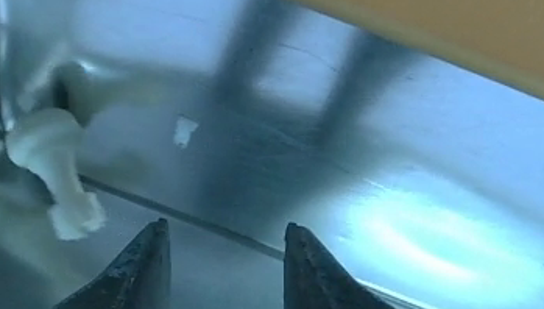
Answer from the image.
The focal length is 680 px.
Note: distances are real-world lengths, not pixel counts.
distance from the point at <430, 264> to the point at <108, 78> ... 0.091 m
the point at <387, 2>/the point at <270, 217> closer to camera ... The point at <387, 2>
depth reading for the point at <108, 78> ... 0.149 m
distance from camera to the point at <61, 116> ... 0.158 m
the point at <371, 85> depth (from camera) ... 0.134 m
range the point at <432, 308> to the point at <61, 116> ... 0.110 m
